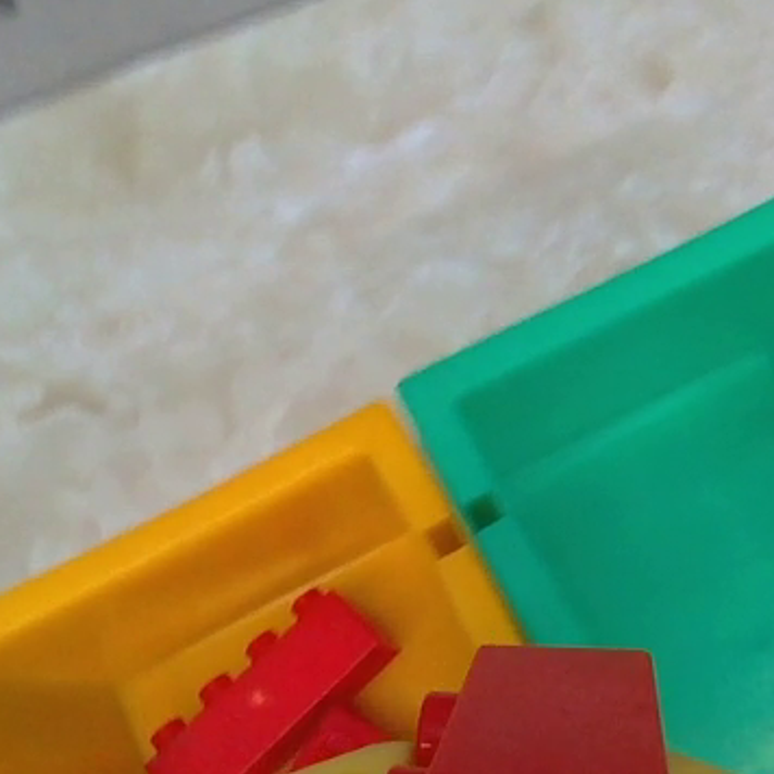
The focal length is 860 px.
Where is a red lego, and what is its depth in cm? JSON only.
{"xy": [253, 722], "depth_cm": 21.2}
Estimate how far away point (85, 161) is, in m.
0.294
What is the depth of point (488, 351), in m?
0.188
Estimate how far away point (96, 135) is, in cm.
29.7
